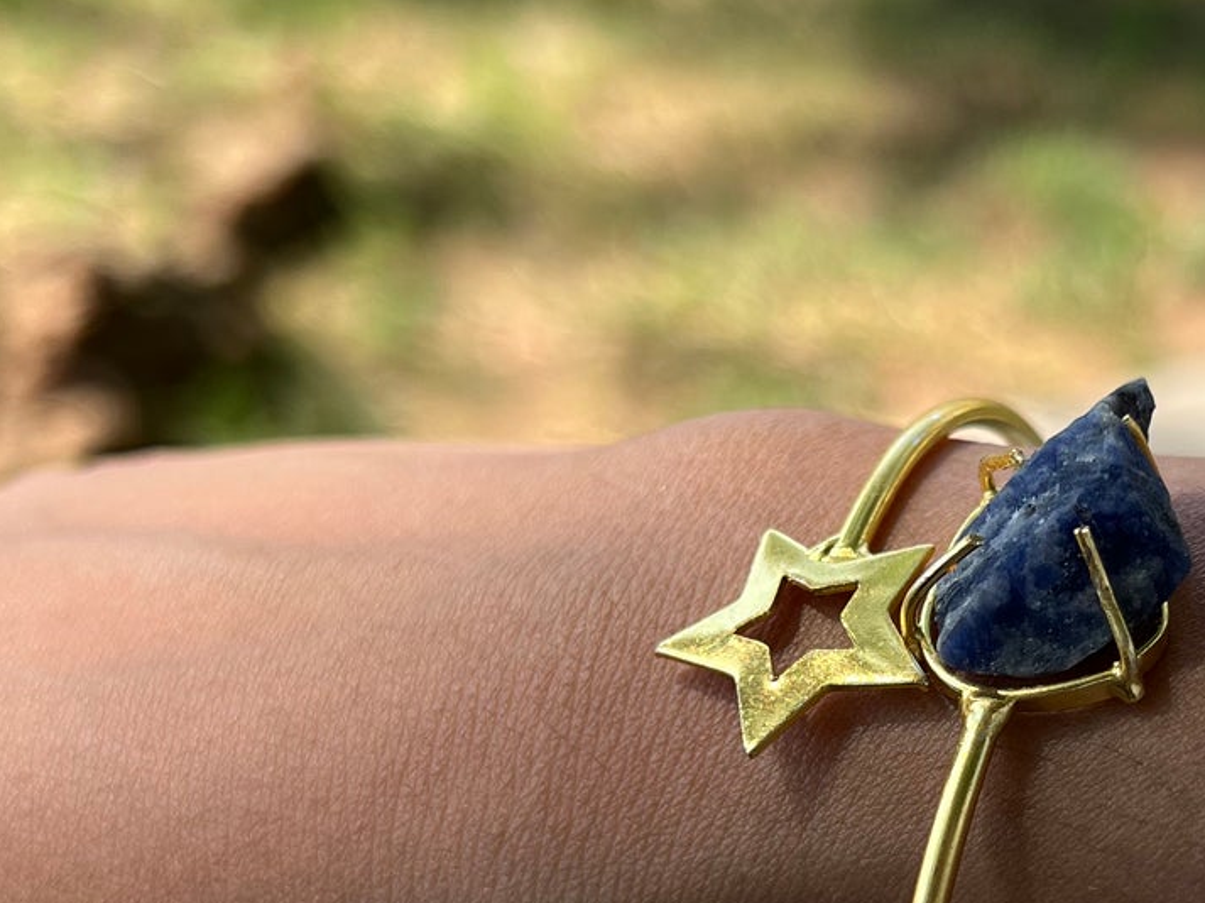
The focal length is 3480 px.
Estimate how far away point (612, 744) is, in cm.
25.6
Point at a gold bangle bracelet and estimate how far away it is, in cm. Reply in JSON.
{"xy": [984, 716], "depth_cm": 24.1}
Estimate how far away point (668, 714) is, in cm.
25.6
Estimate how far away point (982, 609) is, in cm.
24.1
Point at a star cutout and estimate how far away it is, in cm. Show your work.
Position in the image: (818, 663)
Endpoints: (658, 653), (925, 558)
Size in the image = √((925 − 658)² + (653 − 558)²) = 283 px
True size ≈ 2.1 cm
Depth = focal length × true size / size in the image = 3480 × 2.1 / 283 = 25.8 cm
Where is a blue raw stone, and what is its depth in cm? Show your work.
Position in the image: (1046, 558)
Endpoints: (970, 677), (1153, 399)
Size in the image = √((1153 − 970)² + (677 − 399)²) = 333 px
True size ≈ 2.3 cm
Depth = focal length × true size / size in the image = 3480 × 2.3 / 333 = 24.0 cm
